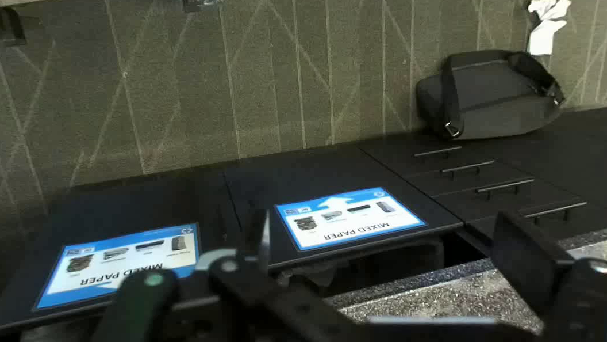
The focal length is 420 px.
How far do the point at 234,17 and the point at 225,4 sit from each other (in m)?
0.04

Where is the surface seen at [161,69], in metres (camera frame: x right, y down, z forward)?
(-0.426, -0.304, 1.257)

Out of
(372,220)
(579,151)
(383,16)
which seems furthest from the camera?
(383,16)

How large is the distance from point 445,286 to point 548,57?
1361 millimetres

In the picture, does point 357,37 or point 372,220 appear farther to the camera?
point 357,37

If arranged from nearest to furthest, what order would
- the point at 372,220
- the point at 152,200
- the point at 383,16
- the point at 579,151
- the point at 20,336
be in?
the point at 20,336, the point at 372,220, the point at 152,200, the point at 579,151, the point at 383,16

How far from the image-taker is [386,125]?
152.7 centimetres

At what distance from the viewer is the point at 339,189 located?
3.622 ft

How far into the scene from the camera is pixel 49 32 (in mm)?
1151

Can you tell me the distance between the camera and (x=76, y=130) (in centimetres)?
125.0

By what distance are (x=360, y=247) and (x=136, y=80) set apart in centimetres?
84.4

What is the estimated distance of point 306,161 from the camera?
132.7 cm

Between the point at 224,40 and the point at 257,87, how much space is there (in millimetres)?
175

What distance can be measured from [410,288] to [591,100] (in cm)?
160.2

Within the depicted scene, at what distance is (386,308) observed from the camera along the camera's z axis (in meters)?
0.65

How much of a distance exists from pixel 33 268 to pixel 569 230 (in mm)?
1082

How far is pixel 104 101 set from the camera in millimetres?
1244

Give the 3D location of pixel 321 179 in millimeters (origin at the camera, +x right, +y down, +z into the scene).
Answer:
(51, 23, 1183)

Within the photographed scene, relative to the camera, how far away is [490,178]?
1.11 m

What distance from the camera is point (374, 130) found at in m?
1.52

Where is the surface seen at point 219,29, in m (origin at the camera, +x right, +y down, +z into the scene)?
(-0.252, -0.427, 1.263)

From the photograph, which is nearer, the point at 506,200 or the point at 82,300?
the point at 82,300

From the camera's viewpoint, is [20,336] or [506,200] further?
[506,200]
